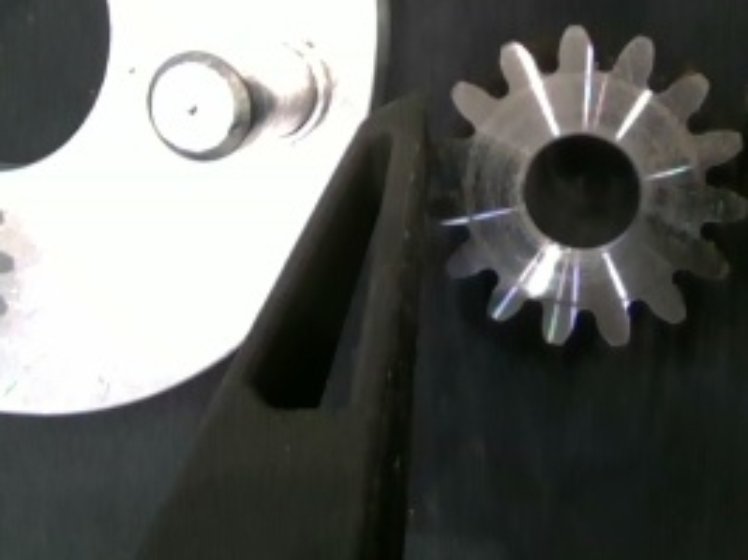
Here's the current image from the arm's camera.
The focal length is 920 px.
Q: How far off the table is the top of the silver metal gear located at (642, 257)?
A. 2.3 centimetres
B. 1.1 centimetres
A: A
